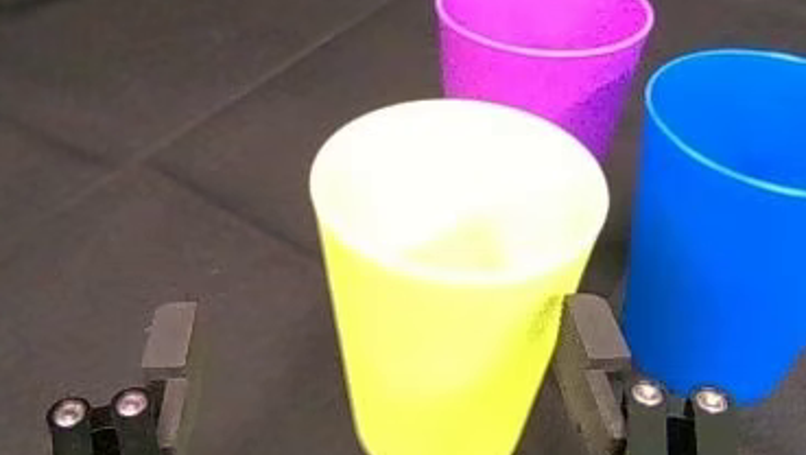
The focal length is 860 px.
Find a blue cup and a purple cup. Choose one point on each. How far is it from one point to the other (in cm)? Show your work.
Blue cup: pixel (785, 162), depth ≈ 23.9 cm
Purple cup: pixel (582, 53), depth ≈ 23.2 cm
Offset in the image plane ≈ 6.6 cm
Depth offset = 23.9 - 23.2 = 0.7 cm
Distance = √(offset in the image plane² + depth offset²) = √(6.6² + 0.7²) = 6.6 cm
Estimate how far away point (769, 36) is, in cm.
40.8
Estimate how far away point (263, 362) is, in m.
0.250
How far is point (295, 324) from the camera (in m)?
0.263
